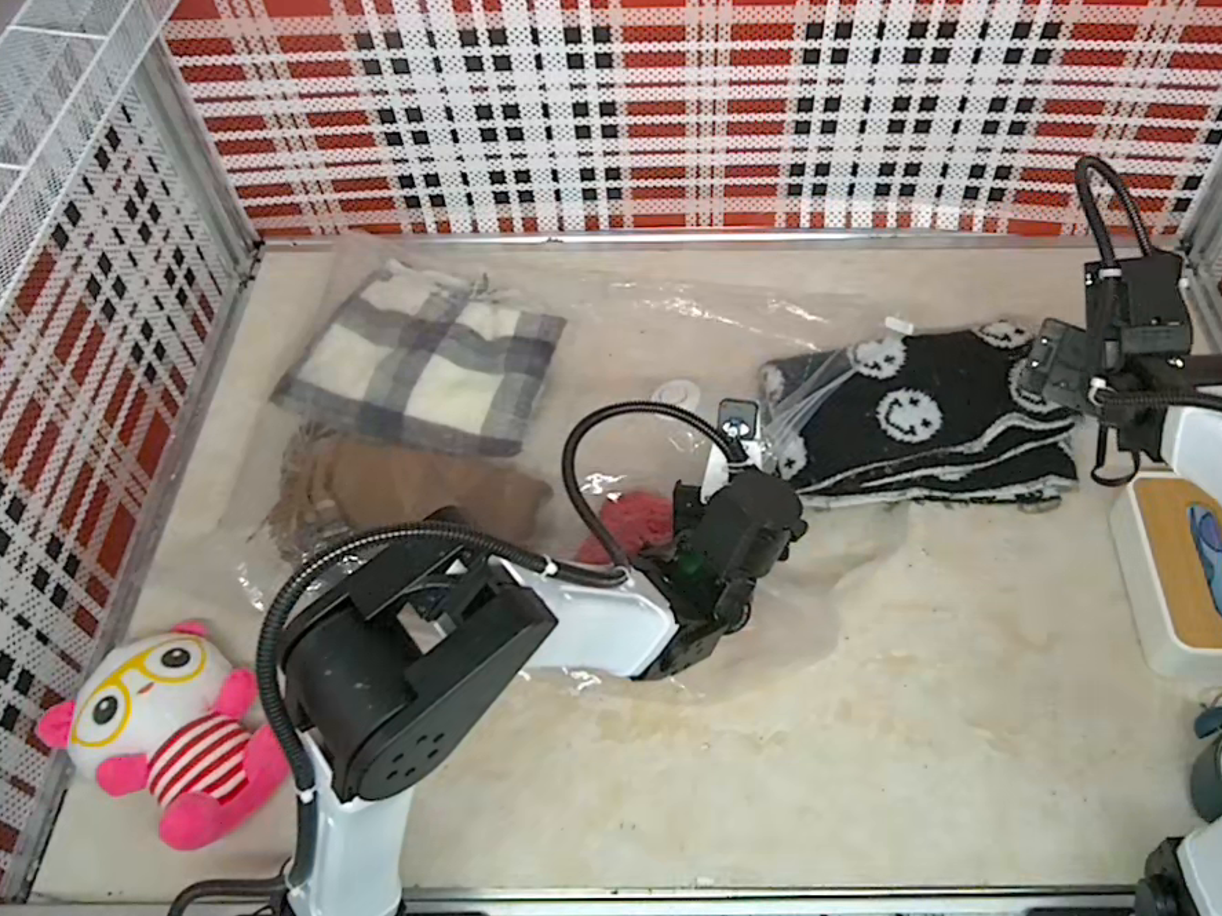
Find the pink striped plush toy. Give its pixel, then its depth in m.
(161, 716), 0.790 m
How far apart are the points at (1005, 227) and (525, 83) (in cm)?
62.0
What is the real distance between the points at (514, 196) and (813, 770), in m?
0.75
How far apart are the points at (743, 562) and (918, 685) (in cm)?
27.2
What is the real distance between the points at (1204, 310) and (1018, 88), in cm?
35.6
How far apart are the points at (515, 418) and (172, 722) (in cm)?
39.2
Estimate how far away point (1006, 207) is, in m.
1.26
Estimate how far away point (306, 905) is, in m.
0.61
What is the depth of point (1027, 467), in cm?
97.8
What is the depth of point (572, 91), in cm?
112.8
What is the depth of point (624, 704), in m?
0.88
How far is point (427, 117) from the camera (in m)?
1.15
